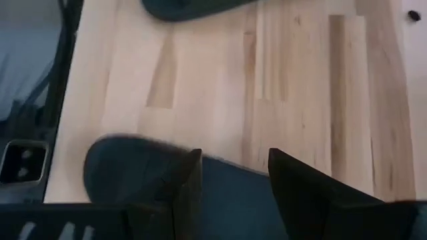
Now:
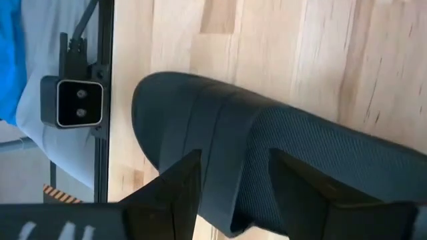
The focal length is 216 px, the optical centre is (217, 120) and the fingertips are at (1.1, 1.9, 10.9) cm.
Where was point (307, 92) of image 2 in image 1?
[222, 148]
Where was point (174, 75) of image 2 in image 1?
[125, 139]
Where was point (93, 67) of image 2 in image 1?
[39, 129]
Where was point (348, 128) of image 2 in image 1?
[250, 168]
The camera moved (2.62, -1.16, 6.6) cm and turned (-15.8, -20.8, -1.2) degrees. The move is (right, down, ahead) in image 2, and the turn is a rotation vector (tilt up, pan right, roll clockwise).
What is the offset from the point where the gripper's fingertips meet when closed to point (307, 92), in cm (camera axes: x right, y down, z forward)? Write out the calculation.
Same point in image 1: (222, 148)
Lens distortion: small
With the camera's turn undone = (222, 148) rotated by (15.8, 20.8, 1.2) degrees = (305, 88)
Shift in y = 88 − 92 = -4 px, too small to triangulate
Depth ≈ 15.3 cm
Right of the camera = (x − centre x) × depth / focal length = (307 − 217) × 15.3 / 216 = 6.4 cm
Down from the camera = (y − centre y) × depth / focal length = (92 − 120) × 15.3 / 216 = -2.0 cm
From the fingertips = (right, down, depth) − fingertips = (6.4, -2.0, 15.3) − (1.1, 1.9, 10.9) = (5.3, -3.9, 4.4) cm
Between the fingers? no
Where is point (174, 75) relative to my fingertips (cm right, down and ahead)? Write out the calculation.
Same point in image 1: (125, 139)
Lens distortion: small
With the camera's turn undone = (125, 139) rotated by (15.8, 20.8, 1.2) degrees = (208, 78)
Shift in x = 208 − 174 = 34 px
Pixels from centre = 208 − 217 = -9 px
Depth = (focal length × move right − pixels from centre × move ahead) / shift = (216 × 2.62 − (-9) × 6.6) / 34 = (565.92 − (-59.4)) / 34 = 625.32 / 34 = 18.4 cm
Right of the camera = (x − centre x) × depth / focal length = (174 − 217) × 18.4 / 216 = -3.7 cm
Down from the camera = (y − centre y) × depth / focal length = (75 − 120) × 18.4 / 216 = -3.8 cm
From the fingertips = (right, down, depth) − fingertips = (-3.7, -3.8, 18.4) − (1.1, 1.9, 10.9) = (-4.8, -5.7, 7.5) cm
Between the fingers? no
